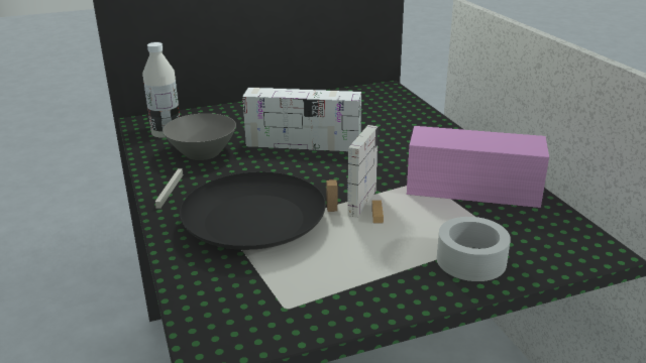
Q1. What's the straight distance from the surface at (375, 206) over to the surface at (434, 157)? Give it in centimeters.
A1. 13.6 centimeters.

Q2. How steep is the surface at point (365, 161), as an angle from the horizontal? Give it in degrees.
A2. 90°.

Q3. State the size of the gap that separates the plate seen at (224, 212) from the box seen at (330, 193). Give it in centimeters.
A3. 0.5 centimeters.

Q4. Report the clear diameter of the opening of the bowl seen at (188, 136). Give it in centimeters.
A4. 14.7 centimeters.

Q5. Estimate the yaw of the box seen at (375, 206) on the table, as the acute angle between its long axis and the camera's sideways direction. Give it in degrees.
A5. 89°.

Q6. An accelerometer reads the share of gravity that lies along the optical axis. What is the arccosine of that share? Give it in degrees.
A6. 62°.

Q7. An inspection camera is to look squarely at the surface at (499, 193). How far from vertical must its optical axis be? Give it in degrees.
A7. 90°.

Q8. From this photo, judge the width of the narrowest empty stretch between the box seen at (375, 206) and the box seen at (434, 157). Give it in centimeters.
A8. 6.5 centimeters.

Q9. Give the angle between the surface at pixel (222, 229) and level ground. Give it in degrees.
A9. 0°.

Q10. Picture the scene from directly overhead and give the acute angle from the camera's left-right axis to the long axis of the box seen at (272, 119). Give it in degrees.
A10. 8°.

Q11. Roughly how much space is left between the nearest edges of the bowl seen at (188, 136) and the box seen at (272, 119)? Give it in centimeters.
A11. 1.9 centimeters.

